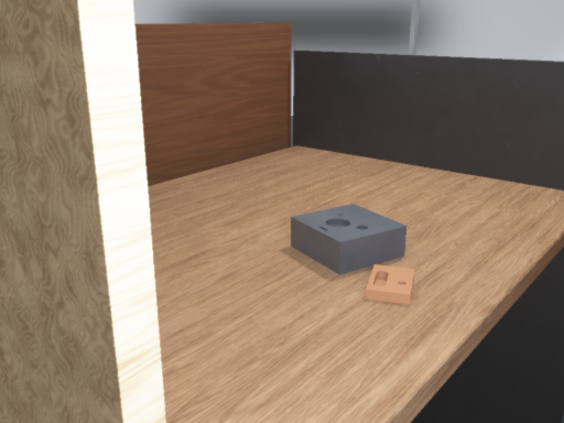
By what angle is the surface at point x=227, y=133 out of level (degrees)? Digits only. 90
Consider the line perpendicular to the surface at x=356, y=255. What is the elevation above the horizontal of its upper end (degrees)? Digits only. 0
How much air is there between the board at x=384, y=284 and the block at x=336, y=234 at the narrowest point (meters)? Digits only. 0.02
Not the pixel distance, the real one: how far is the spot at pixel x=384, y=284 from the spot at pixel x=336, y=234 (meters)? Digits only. 0.09
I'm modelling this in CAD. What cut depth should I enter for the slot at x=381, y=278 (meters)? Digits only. 0.01
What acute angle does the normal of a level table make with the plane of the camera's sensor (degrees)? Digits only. 19
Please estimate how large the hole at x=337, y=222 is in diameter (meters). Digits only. 0.03
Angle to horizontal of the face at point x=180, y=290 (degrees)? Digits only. 0
